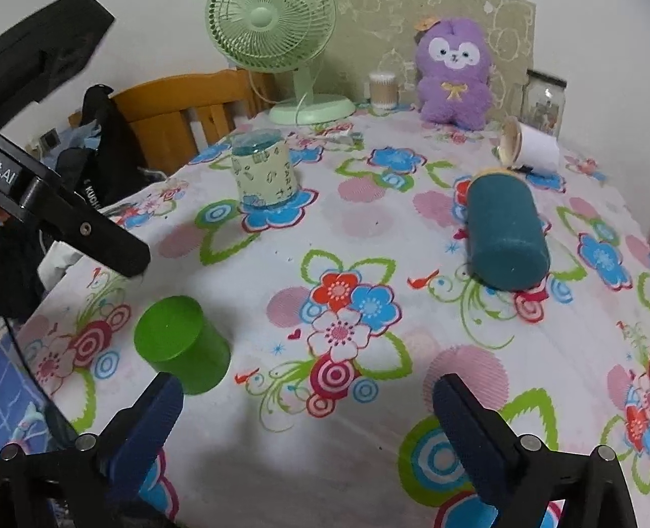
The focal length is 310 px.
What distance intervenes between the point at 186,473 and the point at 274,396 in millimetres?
75

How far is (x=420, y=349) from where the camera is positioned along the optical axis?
0.192m

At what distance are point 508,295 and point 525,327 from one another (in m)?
0.031

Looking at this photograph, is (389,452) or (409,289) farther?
(409,289)

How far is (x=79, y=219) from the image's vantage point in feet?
0.299

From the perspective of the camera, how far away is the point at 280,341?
20.6 cm

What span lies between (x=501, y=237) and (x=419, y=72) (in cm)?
50.4

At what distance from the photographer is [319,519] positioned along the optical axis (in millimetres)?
120

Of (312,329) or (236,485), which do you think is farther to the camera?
(312,329)

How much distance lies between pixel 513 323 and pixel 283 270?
0.187m

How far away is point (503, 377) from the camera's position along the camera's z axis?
6.63 inches

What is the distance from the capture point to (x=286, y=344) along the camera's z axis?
20.4cm

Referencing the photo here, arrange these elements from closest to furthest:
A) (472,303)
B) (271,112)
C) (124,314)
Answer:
(472,303) → (124,314) → (271,112)

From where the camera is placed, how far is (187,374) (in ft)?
0.533

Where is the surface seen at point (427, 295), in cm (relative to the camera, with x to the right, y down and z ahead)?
(7.7, 2.3, 22.3)

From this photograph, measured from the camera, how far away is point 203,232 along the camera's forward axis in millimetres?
309

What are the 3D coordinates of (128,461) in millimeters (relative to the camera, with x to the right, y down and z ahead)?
(-52, 52, 58)

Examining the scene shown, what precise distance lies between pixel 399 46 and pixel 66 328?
2.306 ft

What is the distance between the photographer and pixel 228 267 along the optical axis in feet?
0.870

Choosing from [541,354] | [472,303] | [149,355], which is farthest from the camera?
[472,303]

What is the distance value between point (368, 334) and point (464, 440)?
12.5 cm

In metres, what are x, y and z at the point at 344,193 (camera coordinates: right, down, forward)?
(0.021, -0.076, 0.332)

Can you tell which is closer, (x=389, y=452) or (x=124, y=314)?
(x=389, y=452)
